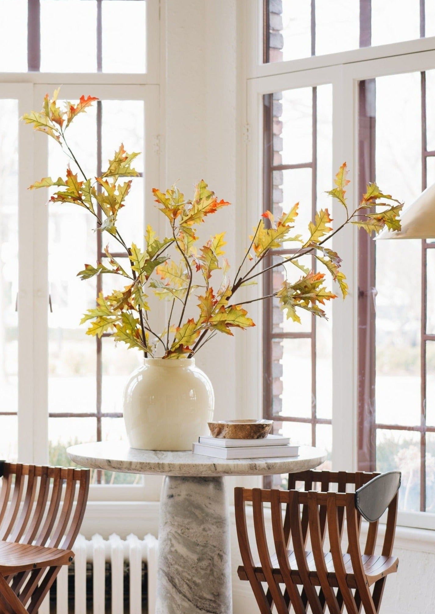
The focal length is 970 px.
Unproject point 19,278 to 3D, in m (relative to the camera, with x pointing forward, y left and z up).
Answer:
(4.66, 0.95, 0.14)

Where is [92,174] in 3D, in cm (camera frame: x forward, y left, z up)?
(476, 61, 64)

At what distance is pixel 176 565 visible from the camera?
343cm

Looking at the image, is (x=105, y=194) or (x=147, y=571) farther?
(x=147, y=571)

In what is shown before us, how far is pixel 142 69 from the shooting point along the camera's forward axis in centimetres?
479

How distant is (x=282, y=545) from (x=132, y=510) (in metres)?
1.66

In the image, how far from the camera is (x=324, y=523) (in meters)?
3.56

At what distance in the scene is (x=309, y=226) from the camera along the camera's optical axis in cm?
354

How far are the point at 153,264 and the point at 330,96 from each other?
140cm

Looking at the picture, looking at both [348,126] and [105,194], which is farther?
[348,126]

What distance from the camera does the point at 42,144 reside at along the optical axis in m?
4.69

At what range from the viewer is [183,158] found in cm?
470

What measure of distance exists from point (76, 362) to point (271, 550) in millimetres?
1285

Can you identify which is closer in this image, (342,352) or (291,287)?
(291,287)

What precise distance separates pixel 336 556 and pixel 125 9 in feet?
9.61

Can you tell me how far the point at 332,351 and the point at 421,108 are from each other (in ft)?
3.63

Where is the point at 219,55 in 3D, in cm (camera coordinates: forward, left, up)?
(470, -1, 120)

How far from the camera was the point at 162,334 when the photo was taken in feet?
14.6

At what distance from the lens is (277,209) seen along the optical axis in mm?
4615

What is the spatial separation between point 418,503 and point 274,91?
1.97 metres

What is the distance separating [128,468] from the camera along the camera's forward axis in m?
3.18
